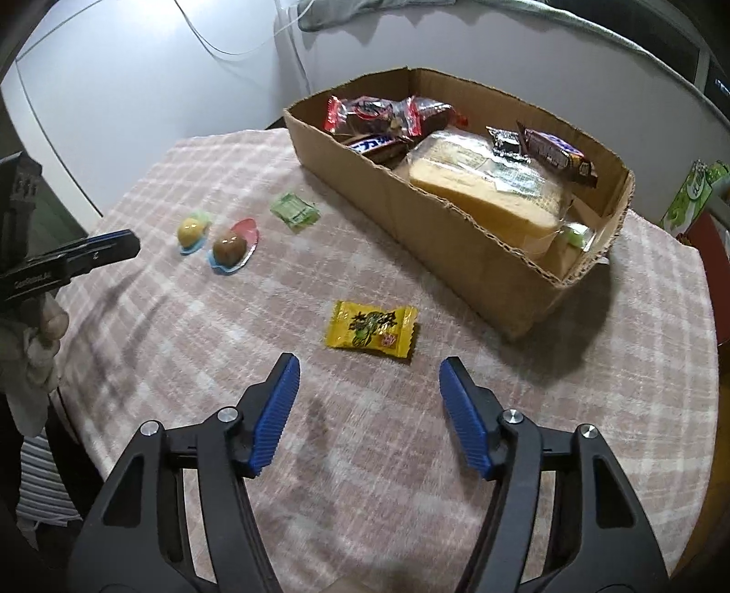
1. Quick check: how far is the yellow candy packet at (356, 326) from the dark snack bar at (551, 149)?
About 175mm apart.
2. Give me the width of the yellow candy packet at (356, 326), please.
23mm wide.
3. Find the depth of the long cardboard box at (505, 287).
Somewhere near 114mm.
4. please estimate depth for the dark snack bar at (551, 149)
Looks like 143mm.
